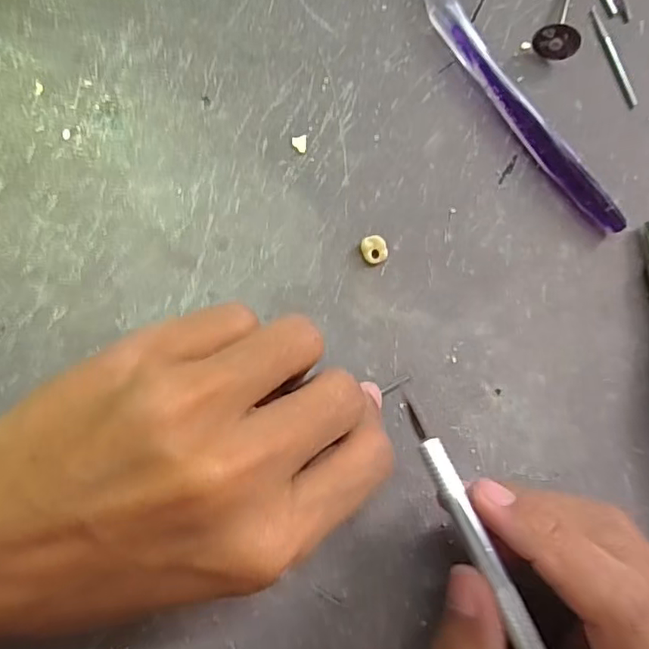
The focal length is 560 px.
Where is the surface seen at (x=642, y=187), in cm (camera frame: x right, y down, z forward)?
(13.1, -5.7, 23.7)

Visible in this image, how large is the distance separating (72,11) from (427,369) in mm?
184

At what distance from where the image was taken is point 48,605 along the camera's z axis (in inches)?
5.37

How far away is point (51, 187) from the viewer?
7.53 inches

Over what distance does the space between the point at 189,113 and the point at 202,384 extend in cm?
11.4

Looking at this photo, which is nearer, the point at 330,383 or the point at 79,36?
the point at 330,383

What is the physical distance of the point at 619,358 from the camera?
9.19 inches

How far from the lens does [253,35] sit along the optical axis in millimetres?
206

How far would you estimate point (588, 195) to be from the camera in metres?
0.221

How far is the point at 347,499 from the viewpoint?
14.9 cm

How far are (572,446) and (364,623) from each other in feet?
0.349

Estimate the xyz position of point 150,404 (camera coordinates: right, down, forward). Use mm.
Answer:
(-42, 19, 132)

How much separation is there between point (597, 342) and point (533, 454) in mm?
53

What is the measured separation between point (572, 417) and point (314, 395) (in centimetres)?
12.8

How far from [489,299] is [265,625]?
0.149m

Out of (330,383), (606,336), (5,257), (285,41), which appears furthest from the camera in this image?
(606,336)

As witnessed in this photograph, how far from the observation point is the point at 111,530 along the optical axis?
12.9 cm

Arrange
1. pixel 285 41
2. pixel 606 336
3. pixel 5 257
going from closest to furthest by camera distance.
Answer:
pixel 5 257 → pixel 285 41 → pixel 606 336

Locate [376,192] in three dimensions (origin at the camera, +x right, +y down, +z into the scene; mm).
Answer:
(19, -51, 215)

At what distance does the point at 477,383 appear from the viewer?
22.2 centimetres

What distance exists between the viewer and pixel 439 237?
0.720 ft

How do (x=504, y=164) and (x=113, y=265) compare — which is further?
(x=504, y=164)

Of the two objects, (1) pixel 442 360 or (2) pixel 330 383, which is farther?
(1) pixel 442 360
